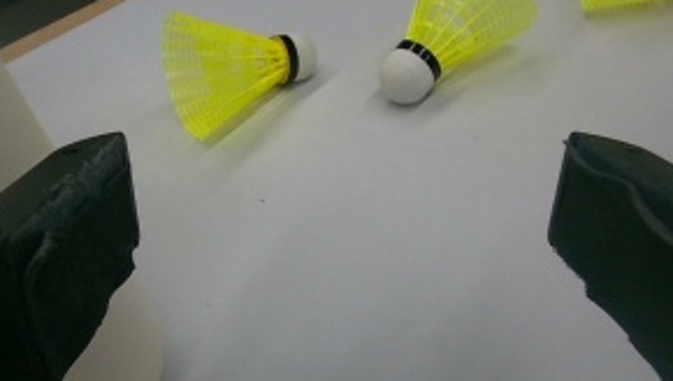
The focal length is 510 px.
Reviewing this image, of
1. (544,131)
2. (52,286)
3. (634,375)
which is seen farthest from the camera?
(544,131)

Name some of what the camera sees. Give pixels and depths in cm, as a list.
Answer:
- shuttlecocks (226, 70): 25.0 cm

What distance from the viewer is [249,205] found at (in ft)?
0.723

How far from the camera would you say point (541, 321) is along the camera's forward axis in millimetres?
163

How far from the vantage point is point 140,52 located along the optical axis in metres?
0.354

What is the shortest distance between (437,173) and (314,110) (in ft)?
0.267

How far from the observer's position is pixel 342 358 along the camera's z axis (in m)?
0.163

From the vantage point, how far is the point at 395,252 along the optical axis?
0.625ft

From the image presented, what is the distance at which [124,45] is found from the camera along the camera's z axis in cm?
36.8

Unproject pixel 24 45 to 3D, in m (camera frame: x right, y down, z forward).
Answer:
(-0.287, -0.133, 0.443)

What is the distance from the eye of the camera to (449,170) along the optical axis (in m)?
0.218

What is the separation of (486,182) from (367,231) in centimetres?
5.4

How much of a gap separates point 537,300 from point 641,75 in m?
0.146

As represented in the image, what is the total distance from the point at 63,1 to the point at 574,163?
1.873 m

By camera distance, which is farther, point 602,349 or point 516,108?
point 516,108

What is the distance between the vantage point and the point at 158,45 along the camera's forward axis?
14.11 inches

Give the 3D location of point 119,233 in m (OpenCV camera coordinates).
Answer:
(-0.039, 0.008, 0.088)

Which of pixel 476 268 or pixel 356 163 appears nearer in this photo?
pixel 476 268
